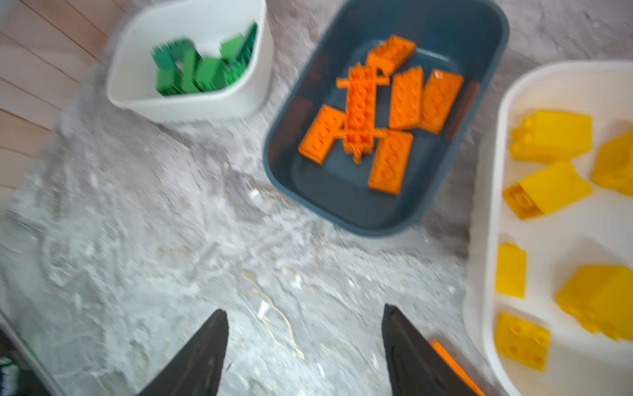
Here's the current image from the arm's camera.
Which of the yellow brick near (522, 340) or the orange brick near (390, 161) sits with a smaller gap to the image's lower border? the yellow brick
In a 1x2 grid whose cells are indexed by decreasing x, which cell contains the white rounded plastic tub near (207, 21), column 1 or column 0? column 1
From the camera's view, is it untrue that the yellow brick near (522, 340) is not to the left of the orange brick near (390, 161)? no
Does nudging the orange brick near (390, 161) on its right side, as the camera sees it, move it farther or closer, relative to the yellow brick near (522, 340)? farther
